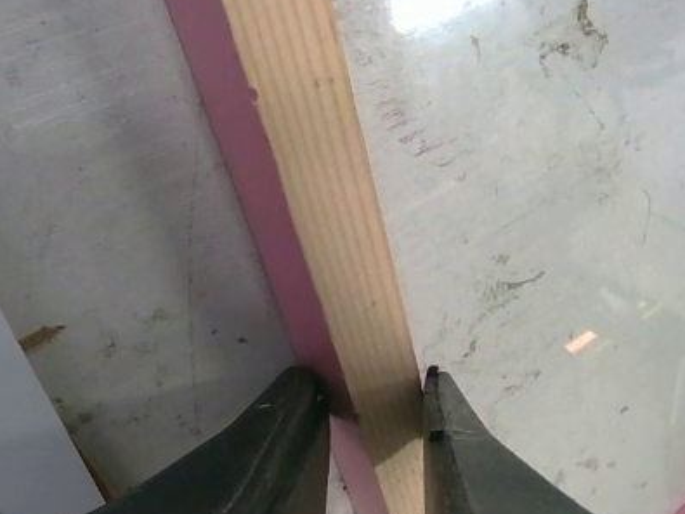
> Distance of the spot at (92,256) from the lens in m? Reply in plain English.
The depth of the spot at (92,256) is 0.116 m.
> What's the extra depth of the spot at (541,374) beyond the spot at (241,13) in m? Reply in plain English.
The extra depth of the spot at (541,374) over the spot at (241,13) is 0.092 m.
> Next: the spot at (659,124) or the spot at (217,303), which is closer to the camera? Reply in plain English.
From the camera's viewpoint, the closer of the spot at (659,124) and the spot at (217,303) is the spot at (217,303).
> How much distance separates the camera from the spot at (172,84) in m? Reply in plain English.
The distance from the camera to the spot at (172,84) is 0.114 m.
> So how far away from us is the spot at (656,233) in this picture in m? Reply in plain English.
The camera sees the spot at (656,233) at a depth of 0.204 m.
